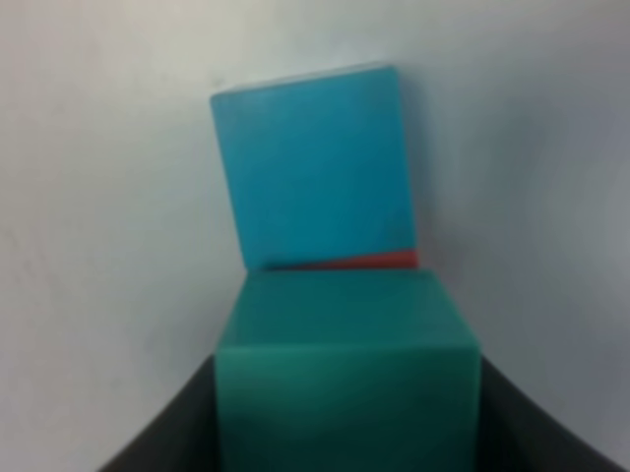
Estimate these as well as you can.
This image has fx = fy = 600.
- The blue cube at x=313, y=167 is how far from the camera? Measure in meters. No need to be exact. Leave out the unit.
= 0.14
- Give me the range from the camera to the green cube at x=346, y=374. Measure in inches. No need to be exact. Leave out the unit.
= 5
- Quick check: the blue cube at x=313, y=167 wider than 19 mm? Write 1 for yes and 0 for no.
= 1
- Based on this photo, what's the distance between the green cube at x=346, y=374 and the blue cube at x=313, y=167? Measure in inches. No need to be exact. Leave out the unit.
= 2
